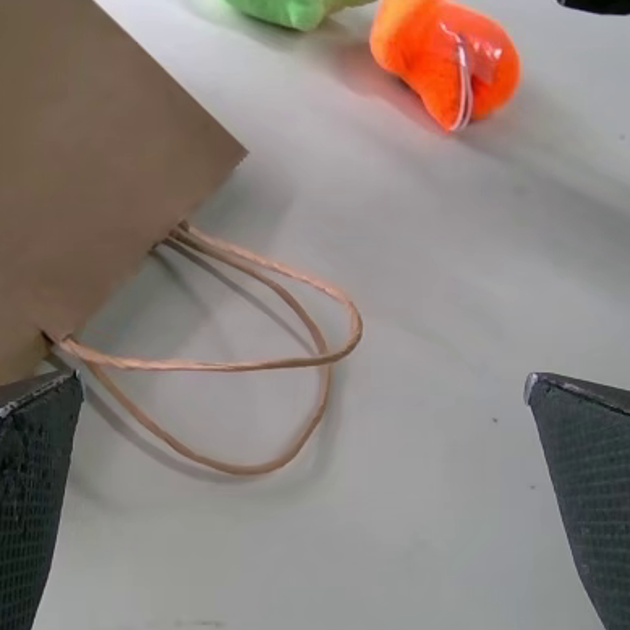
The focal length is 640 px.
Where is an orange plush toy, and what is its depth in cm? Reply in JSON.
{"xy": [447, 49], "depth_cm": 35.3}
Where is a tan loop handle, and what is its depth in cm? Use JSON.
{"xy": [182, 238], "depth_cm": 26.4}
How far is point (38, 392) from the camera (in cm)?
8.5
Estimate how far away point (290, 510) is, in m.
0.205
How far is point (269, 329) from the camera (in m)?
0.248
